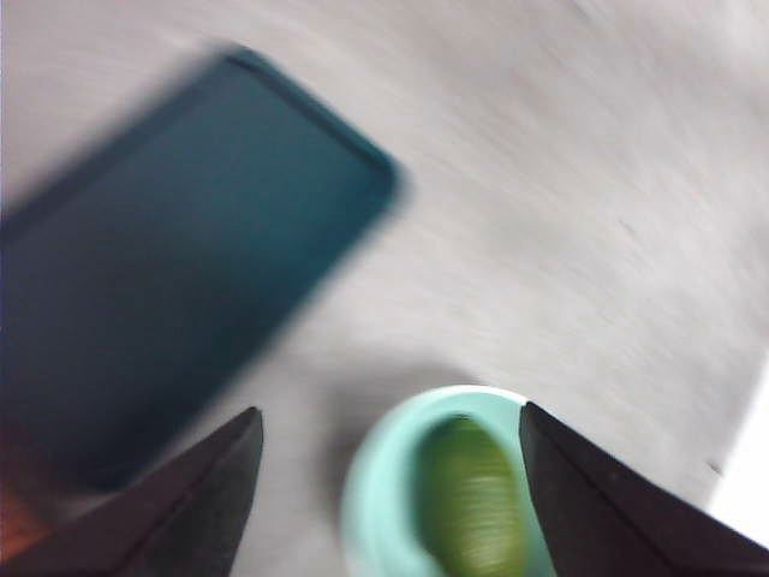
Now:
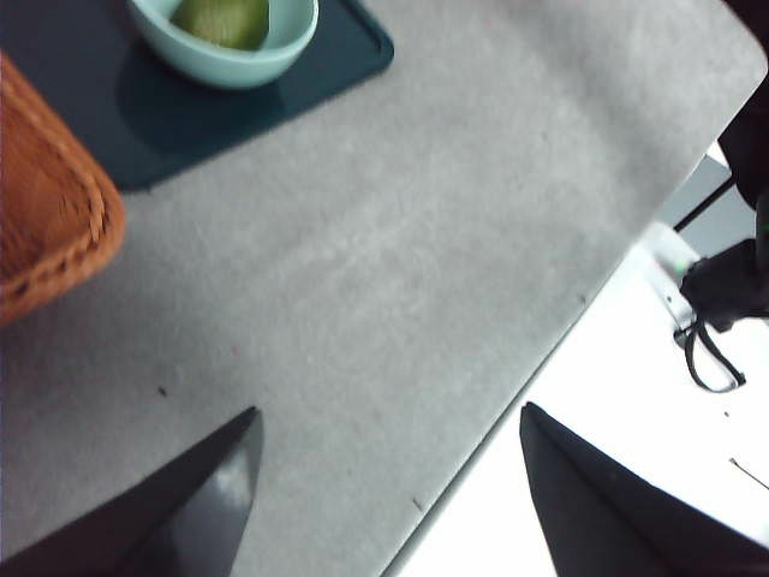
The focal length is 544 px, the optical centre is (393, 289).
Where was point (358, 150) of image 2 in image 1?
[381, 333]
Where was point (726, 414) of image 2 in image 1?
out of view
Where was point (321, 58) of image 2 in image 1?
[320, 219]
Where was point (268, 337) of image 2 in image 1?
out of view
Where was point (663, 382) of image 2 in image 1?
out of view
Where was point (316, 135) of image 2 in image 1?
[326, 329]
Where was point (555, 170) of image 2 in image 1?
[649, 271]
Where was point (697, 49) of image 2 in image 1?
out of view
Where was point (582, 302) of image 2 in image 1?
[712, 468]
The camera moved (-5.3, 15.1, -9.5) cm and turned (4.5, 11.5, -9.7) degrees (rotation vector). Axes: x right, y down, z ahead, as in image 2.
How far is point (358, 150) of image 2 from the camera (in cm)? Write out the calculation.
In image 1: (381, 333)
Lens distortion: small
Corrected for the turn = (381, 333) rotated by (-4.5, -11.5, 9.7) degrees = (258, 366)
Shift in y = 366 − 150 = 216 px
Pixels from centre = 366 − 289 = 77 px
Depth = (focal length × move down − pixels from centre × move ahead) ÷ shift = (544 × 15.1 − 77 × (-9.5)) ÷ 216 = (8214.4 − (-731.5)) ÷ 216 = 8945.9 ÷ 216 = 41.4 cm
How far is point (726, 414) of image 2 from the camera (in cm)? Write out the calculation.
In image 1: out of view, so can't triangulate
Estimated depth ≈ 46.8 cm
